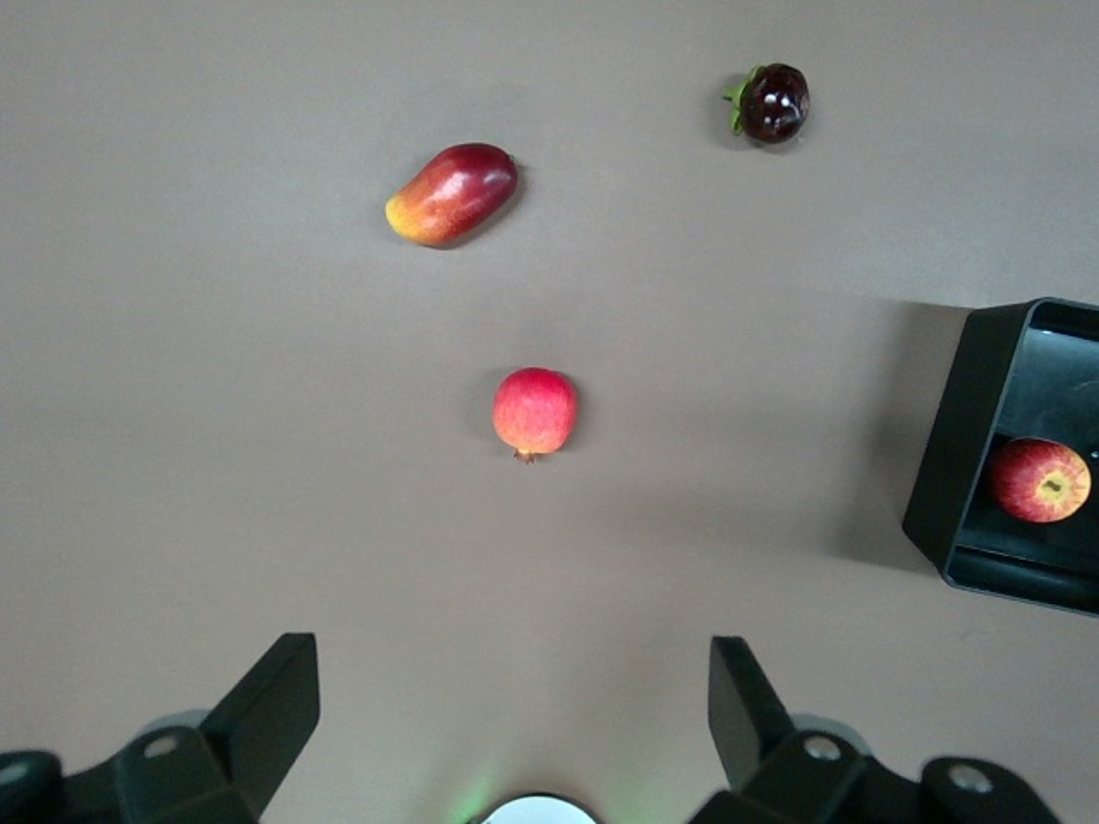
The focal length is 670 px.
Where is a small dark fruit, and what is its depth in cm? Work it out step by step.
Position in the image: (773, 102)
Edge pixels: (732, 104), (809, 104)
Size in the image = 809 - 732 = 77 px
Actual size: about 6.2 cm
Depth = focal length * actual size / size in the image = 670 * 6.2 / 77 = 53.9 cm
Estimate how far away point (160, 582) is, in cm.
72.0
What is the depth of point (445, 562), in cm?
69.0
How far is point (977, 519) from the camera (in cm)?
63.5
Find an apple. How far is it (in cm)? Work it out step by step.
Position in the image: (1039, 479)
Edge pixels: (1033, 523), (1045, 440)
Size in the image = sqrt((1045 - 1033)^2 + (523 - 440)^2) = 84 px
Actual size: about 7.3 cm
Depth = focal length * actual size / size in the image = 670 * 7.3 / 84 = 58.2 cm
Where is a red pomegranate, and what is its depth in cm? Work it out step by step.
Position in the image: (536, 414)
Edge pixels: (491, 415), (577, 415)
Size in the image = 577 - 491 = 86 px
Actual size: about 7.7 cm
Depth = focal length * actual size / size in the image = 670 * 7.7 / 86 = 60.0 cm
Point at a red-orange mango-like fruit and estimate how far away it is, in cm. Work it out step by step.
Position in the image: (450, 193)
Edge pixels: (404, 238), (502, 151)
Size in the image = sqrt((502 - 404)^2 + (238 - 151)^2) = 131 px
Actual size: about 11.4 cm
Depth = focal length * actual size / size in the image = 670 * 11.4 / 131 = 58.3 cm
